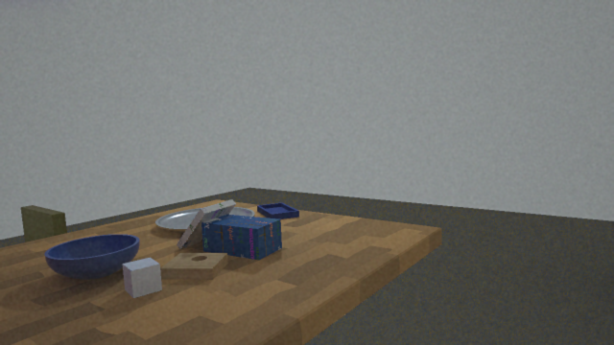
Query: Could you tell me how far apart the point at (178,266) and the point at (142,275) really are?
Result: 2 in
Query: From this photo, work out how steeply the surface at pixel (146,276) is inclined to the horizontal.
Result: 90°
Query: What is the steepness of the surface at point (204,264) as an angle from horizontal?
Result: 5°
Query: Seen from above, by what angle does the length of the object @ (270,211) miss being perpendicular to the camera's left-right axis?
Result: 23°
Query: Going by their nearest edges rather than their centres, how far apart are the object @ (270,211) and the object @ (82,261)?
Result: 11 in
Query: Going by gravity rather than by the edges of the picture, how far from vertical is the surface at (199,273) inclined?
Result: 3°
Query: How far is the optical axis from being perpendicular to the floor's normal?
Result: 7°
